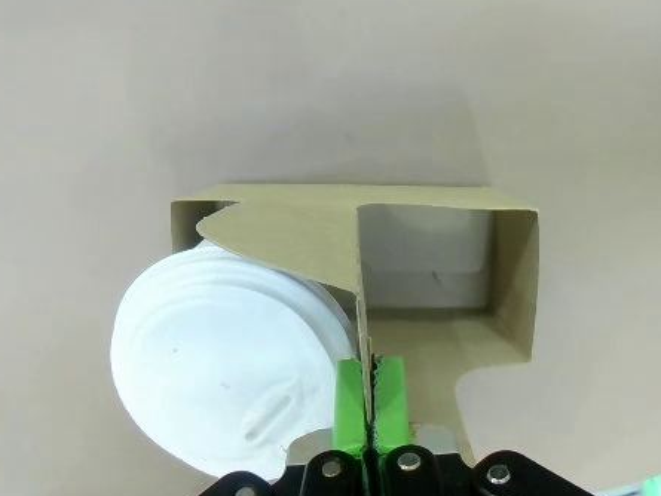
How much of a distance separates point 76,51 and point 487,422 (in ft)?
1.300

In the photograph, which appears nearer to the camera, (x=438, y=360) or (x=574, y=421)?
(x=438, y=360)

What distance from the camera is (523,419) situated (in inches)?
14.50

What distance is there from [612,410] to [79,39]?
0.479 metres

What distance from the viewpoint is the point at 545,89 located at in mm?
322

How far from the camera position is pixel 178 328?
0.621 feet

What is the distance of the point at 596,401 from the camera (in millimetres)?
364

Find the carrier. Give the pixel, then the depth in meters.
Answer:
(517, 290), 0.315 meters

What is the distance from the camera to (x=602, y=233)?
33.8 centimetres

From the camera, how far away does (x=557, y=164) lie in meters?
0.331

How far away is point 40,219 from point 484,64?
12.83 inches

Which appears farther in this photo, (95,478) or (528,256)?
(95,478)

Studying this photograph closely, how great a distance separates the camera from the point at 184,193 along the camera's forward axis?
13.60 inches

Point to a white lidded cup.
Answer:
(223, 360)

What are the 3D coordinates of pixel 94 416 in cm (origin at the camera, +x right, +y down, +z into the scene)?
(-18.8, 13.2, 38.5)

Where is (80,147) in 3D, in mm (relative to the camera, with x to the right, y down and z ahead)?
(-174, -69, 343)

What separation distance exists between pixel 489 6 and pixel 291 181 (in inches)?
6.78

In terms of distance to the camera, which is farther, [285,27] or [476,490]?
[285,27]

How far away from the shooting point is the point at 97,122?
0.339m
